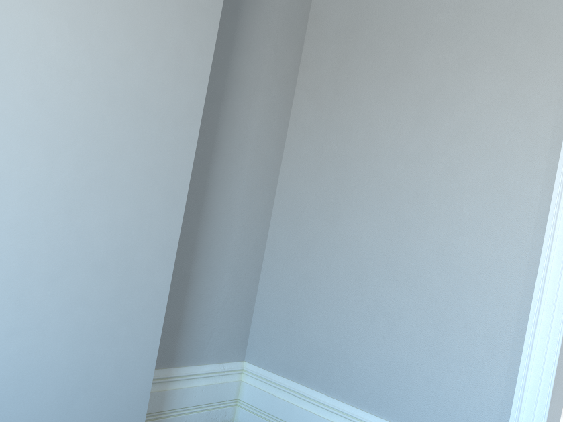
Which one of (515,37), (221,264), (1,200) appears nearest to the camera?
(1,200)

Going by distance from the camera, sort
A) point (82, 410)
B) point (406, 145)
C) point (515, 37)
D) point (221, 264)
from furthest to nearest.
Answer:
1. point (221, 264)
2. point (406, 145)
3. point (515, 37)
4. point (82, 410)

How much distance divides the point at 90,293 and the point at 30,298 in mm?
245

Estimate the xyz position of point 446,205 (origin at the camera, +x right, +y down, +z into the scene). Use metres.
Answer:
(0.78, -0.03, 2.84)

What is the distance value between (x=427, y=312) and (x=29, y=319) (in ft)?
5.74

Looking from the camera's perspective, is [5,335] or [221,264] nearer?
[5,335]

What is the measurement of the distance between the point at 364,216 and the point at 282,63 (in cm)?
101

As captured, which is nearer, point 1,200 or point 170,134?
point 1,200

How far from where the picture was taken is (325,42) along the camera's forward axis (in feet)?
11.2

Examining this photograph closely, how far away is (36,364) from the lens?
2.18 metres

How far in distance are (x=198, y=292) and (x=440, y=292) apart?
1.23 meters

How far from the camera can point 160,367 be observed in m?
3.01

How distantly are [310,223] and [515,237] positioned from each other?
1114mm

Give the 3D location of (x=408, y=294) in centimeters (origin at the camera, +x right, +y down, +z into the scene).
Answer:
(62, 41, 290)

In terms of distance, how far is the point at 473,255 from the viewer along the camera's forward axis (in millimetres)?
2726

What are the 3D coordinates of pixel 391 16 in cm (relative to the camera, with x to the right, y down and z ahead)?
(58, -103, 317)

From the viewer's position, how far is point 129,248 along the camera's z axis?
7.98 ft

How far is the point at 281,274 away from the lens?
3410mm

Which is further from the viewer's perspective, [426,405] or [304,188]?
[304,188]

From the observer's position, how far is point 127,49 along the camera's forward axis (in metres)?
2.30

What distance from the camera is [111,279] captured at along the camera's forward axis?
2.39 meters

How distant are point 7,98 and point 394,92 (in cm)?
189

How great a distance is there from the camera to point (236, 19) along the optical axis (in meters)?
3.09
